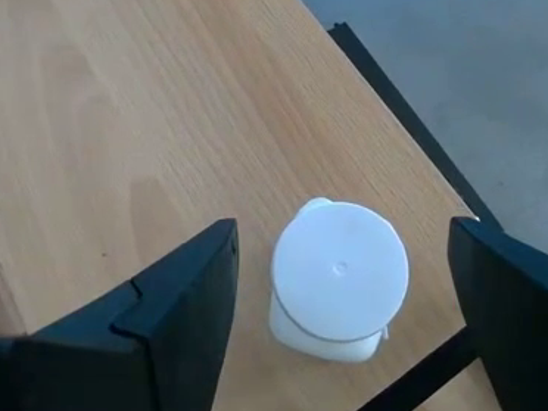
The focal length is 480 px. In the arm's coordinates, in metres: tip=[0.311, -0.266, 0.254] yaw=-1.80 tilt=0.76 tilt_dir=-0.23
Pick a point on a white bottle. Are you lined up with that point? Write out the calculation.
White bottle: pixel (341, 257)
Going straight down, the gripper lands at: (341, 258)
Gap right in the picture ≈ 0.000 m
Gap up in the picture ≈ 0.000 m
Picture right, in the arm's axes = (cos(yaw), sin(yaw)) = (cos(-1.80), sin(-1.80)) = (-0.227, -0.974)
Picture up, in the arm's axes = (-sin(yaw), cos(yaw)) = (0.974, -0.227)
Move = gap right × picture right + gap up × picture up = 0.000 × (-0.227, -0.974) + 0.000 × (0.974, -0.227) = (0.000, 0.000) m
Target = tip + move = (0.311, -0.266) + (0.000, 0.000) = (0.311, -0.266) m
Length of the move = √(0.000² + 0.000²) = 0.000 m
Lined up (within 0.02 m)? 0.000 < 0.02, so yes
